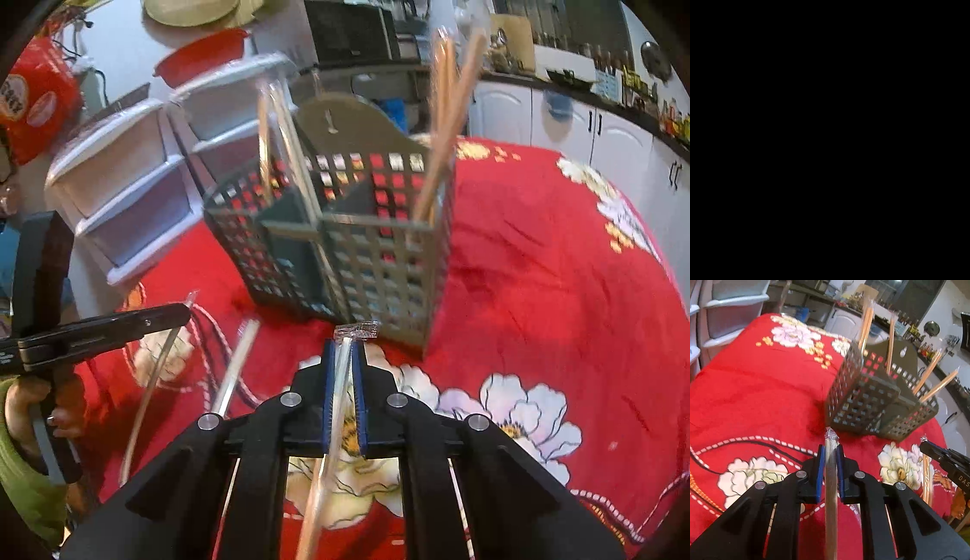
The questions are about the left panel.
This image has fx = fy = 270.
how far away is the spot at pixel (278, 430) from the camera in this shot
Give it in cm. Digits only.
6

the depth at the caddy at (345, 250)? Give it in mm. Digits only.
145

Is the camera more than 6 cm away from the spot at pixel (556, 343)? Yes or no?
yes

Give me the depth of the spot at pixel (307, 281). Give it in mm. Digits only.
195

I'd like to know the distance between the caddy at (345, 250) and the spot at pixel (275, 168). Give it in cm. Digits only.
12

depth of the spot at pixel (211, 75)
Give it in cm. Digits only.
42

